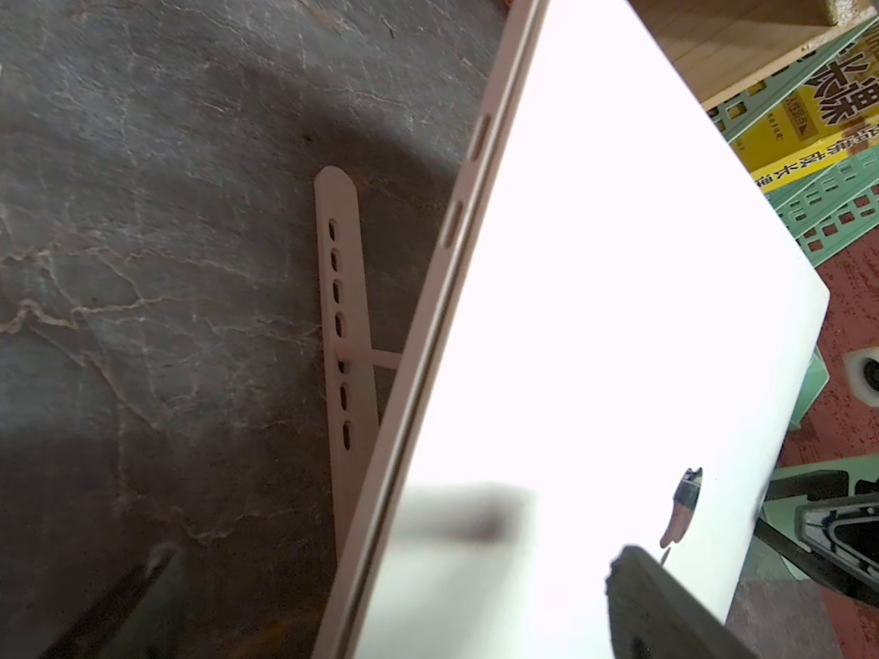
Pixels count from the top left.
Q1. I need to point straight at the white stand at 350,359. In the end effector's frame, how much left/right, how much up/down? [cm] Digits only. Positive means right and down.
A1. (-1.7, 3.0)

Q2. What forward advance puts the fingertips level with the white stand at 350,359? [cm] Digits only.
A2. 11.0

